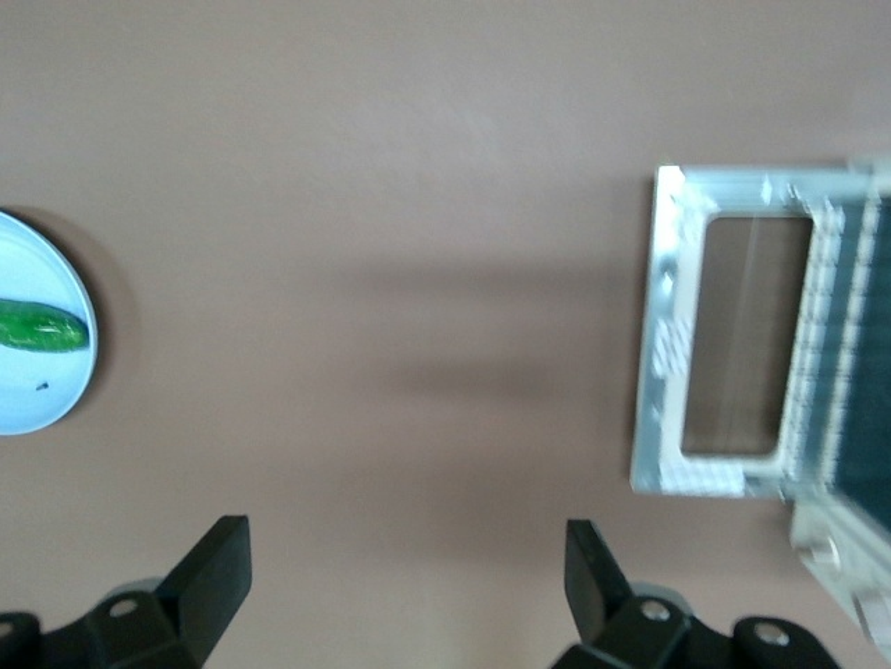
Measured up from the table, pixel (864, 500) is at 0.070 meters.
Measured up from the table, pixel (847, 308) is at 0.044 meters.
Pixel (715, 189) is 0.038 meters above the table.
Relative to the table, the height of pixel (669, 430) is 0.036 meters.
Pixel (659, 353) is 0.037 meters above the table.
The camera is 0.494 meters above the table.
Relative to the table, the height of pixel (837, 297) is 0.044 meters.
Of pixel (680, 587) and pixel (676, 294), pixel (680, 587) is lower.
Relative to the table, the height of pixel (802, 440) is 0.041 meters.
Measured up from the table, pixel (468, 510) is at 0.000 meters.
